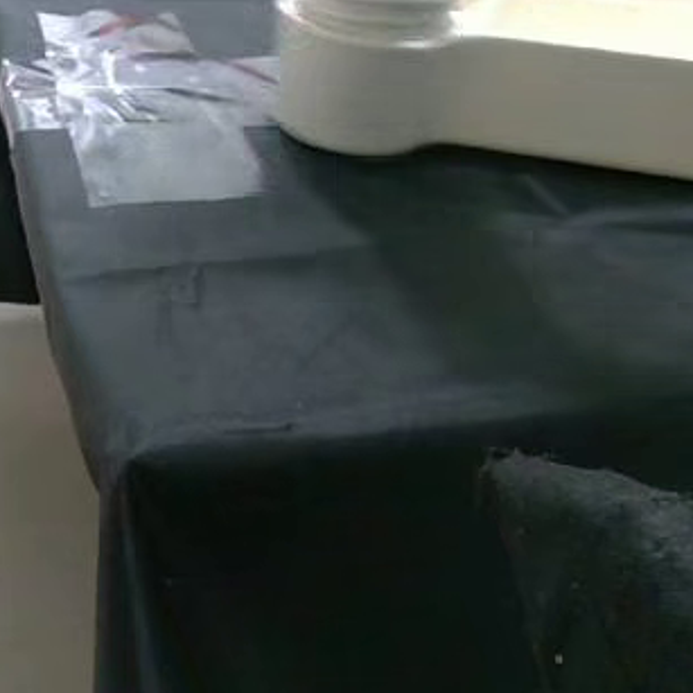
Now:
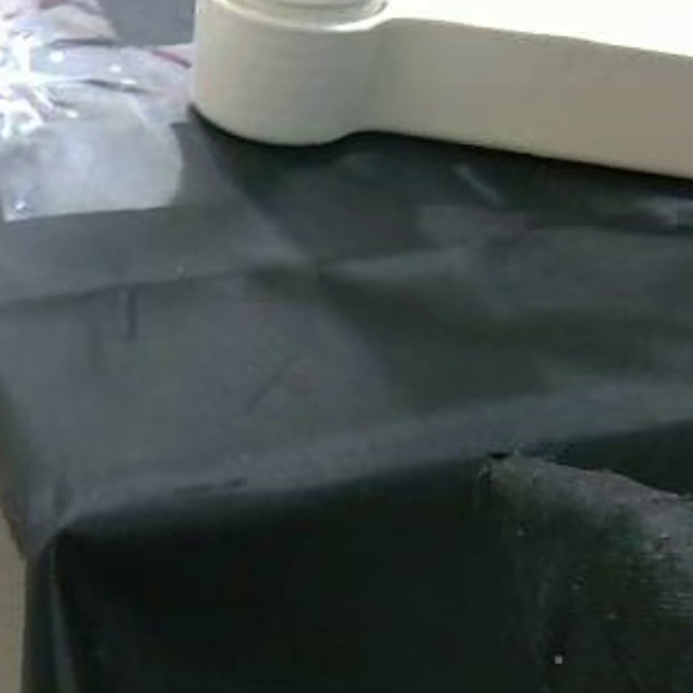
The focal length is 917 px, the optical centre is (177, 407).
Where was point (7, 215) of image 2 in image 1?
[91, 202]
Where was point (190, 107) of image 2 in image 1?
[259, 112]
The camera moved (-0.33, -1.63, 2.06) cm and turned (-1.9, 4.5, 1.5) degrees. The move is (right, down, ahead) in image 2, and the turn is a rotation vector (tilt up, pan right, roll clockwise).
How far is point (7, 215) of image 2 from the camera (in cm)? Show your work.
In image 1: (91, 202)
Lens distortion: small
Without the rotation = (91, 202) rotated by (1.9, -4.5, -1.5) degrees = (11, 171)
Parallax in y = 171 - 215 = -44 px
Pixels from centre = 171 - 407 = -236 px
Depth = (focal length · move down - pixels from centre · move ahead) / parallax = (917 · (-1.63) - (-236) · 2.06) / (-44) = (-1494.71 - (-486.16)) / (-44) = -1008.55 / (-44) = 22.9 cm
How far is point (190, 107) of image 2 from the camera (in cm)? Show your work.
In image 1: (259, 112)
Lens distortion: small
Without the rotation = (259, 112) rotated by (1.9, -4.5, -1.5) degrees = (179, 78)
Parallax in y = 78 - 107 = -29 px
Pixels from centre = 78 - 407 = -329 px
Depth = (focal length · move down - pixels from centre · move ahead) / parallax = (917 · (-1.63) - (-329) · 2.06) / (-29) = (-1494.71 - (-677.74)) / (-29) = -816.97 / (-29) = 28.2 cm
